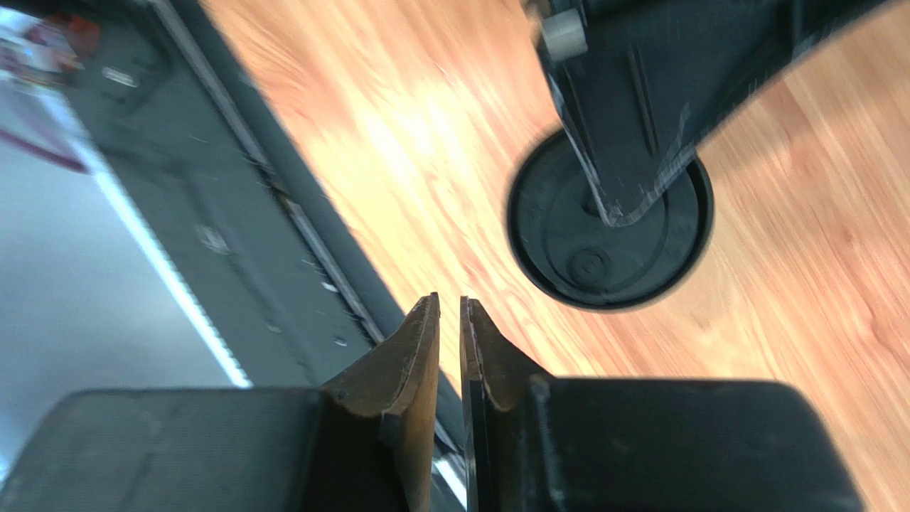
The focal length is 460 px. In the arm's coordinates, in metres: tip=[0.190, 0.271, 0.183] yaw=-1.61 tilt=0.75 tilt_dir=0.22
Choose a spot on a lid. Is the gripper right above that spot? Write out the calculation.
Lid: at (577, 262)
Going straight down, the gripper lands at: (508, 241)
Gap right in the image ≈ 0.043 m
Gap up in the image ≈ 0.006 m (measured parallel to the ground, though from here the point appears below the landing spot)
Image right, in the arm's axes = (cos(yaw), sin(yaw)) = (cos(-1.61), sin(-1.61)) = (-0.039, -0.999)
Image up, in the arm's axes = (-sin(yaw), cos(yaw)) = (0.999, -0.039)
Move = gap right * image right + gap up * image up = 0.043 * (-0.039, -0.999) + 0.006 * (0.999, -0.039) = (0.004, -0.043) m
New position = tip + move = (0.190, 0.271) + (0.004, -0.043) = (0.194, 0.228) m
Distance to move = sqrt(0.004^2 + (-0.043)^2) = 0.043 m
Lined up (within 0.02 m)? 0.043 >= 0.02, so no
